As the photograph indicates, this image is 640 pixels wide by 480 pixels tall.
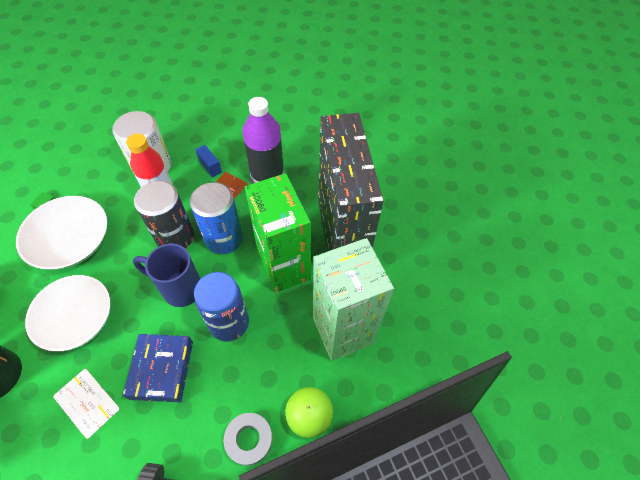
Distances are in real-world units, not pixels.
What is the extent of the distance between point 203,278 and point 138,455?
0.256 m

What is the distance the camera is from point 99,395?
650mm

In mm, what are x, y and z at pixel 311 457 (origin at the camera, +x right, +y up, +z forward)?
(-9, -220, 454)

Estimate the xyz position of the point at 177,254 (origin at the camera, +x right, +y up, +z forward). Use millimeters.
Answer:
(-222, -23, 702)

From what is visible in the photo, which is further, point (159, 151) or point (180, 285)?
point (159, 151)

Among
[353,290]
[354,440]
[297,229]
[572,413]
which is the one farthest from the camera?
[572,413]

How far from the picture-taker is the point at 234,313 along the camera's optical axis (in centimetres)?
62.1

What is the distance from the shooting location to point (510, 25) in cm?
113.0

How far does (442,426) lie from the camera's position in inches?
24.65

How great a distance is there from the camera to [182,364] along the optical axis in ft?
2.125

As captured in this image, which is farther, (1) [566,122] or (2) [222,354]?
(1) [566,122]

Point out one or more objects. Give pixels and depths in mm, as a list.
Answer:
- box [347,182]: 587 mm
- block [208,161]: 841 mm

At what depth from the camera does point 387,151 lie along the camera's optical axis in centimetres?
90.4

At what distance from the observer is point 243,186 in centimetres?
85.1

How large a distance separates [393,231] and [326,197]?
0.170m

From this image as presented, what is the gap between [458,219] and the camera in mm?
822

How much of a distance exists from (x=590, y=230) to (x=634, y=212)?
0.104 meters

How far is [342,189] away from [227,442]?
371 mm
